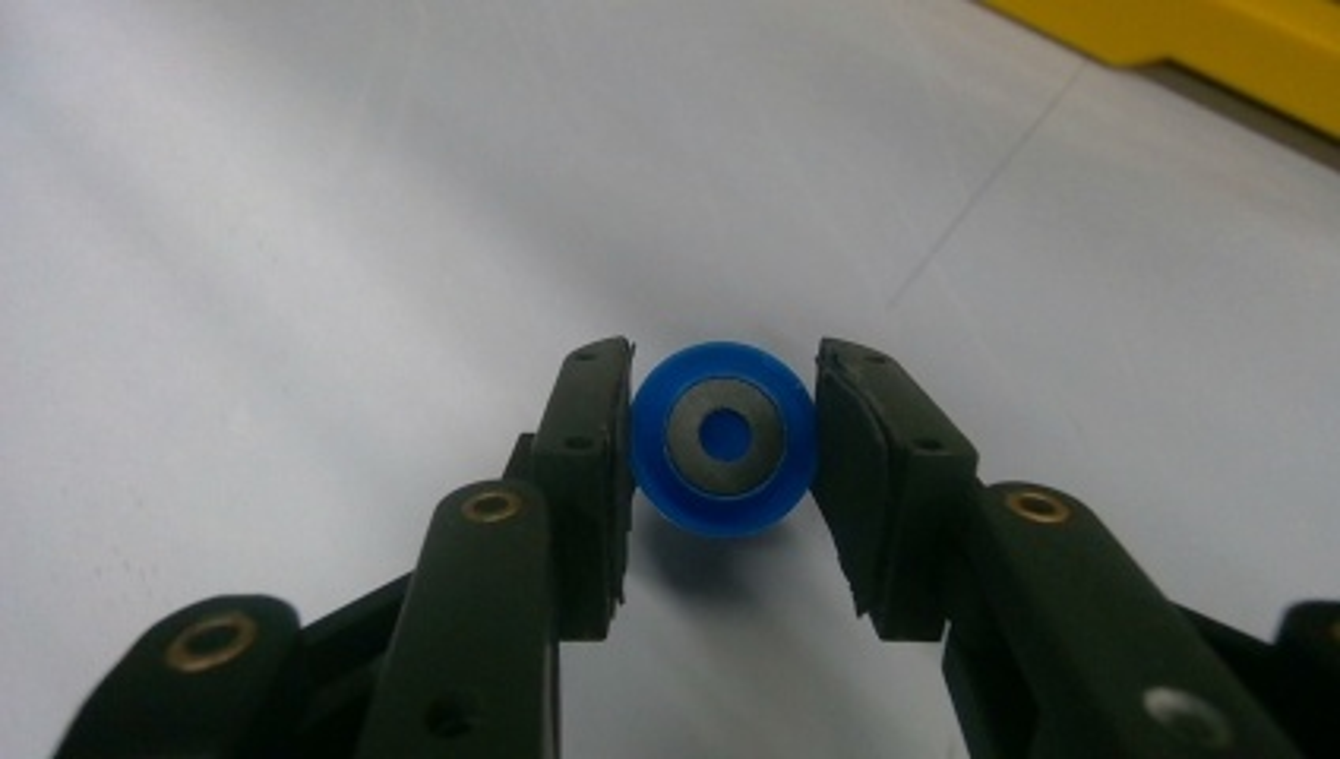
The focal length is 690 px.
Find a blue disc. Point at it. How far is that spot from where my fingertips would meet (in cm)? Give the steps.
Where the fingertips would meet: pixel (722, 419), depth ≈ 11.2 cm
Blue disc: pixel (722, 406), depth ≈ 9.1 cm
Ahead = object depth - fingertip depth = 9.1 - 11.2 = -2.1 cm
Right of the fingertips ≈ -0.2 cm
Down from the fingertips ≈ -0.3 cm
Straight-line distance = √(ahead² + right² + down²) = √((-2.1)² + (-0.2)² + (-0.3)²) = 2.1 cm
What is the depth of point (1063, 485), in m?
0.125
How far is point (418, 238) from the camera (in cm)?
14.4
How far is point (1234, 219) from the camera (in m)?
0.153
